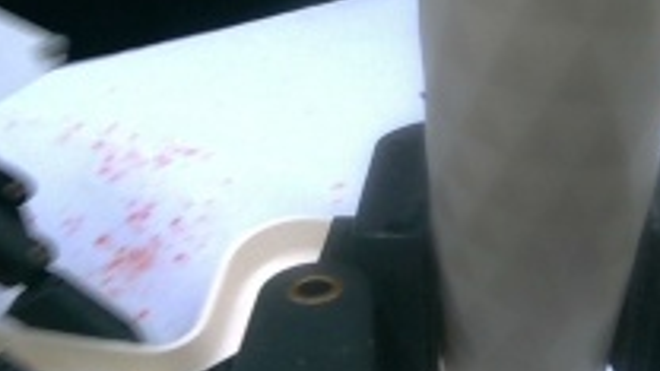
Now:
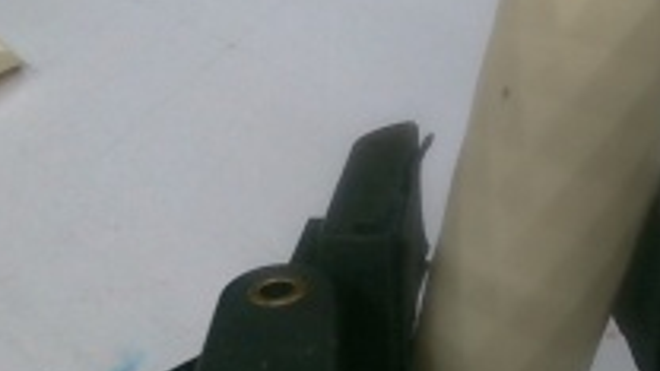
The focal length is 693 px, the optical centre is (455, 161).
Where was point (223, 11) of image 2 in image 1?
out of view
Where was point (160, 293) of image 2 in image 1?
out of view
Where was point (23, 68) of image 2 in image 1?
hidden
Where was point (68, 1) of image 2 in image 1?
hidden
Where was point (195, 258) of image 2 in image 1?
out of view
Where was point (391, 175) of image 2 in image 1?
on the gripper
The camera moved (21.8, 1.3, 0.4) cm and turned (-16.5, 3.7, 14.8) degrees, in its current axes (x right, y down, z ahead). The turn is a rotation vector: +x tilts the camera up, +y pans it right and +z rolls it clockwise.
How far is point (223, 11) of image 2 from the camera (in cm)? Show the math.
Match in image 1: out of view, so can't triangulate
Depth ≈ 30.0 cm
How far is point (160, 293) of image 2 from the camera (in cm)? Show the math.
Match in image 1: out of view, so can't triangulate
Depth ≈ 21.4 cm
